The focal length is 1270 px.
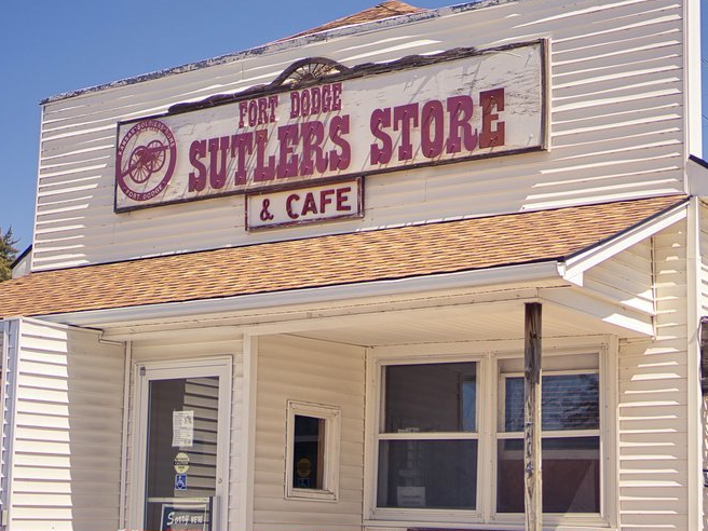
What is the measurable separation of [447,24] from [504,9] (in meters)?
0.65

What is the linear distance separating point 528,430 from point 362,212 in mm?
4267

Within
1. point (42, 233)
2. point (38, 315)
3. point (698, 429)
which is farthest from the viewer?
point (42, 233)

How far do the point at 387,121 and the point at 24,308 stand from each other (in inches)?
163

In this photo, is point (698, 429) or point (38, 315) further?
point (38, 315)

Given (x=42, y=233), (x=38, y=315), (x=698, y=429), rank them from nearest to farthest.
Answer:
(x=698, y=429), (x=38, y=315), (x=42, y=233)

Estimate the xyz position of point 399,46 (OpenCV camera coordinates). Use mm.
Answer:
(466, -2202, 12891)

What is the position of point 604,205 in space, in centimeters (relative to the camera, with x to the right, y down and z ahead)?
(222, -53, 1119)

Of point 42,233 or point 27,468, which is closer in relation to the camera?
point 27,468

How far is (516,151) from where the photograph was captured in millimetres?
11841

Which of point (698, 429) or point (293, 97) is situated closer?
point (698, 429)

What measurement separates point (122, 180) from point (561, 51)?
5527 millimetres

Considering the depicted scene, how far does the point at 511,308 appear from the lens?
9.63 meters

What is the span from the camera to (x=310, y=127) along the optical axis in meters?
13.3

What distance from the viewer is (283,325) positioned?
1108 cm

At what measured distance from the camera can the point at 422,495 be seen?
1203cm

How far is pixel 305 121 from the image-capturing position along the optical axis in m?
13.4

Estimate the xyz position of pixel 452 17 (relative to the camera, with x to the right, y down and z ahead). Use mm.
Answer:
(976, -2438, 12585)

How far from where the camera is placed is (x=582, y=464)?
35.7ft

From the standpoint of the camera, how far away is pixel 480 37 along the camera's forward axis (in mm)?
12392

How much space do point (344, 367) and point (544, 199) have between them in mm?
2597

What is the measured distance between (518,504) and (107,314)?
13.7 feet

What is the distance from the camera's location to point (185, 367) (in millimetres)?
12283
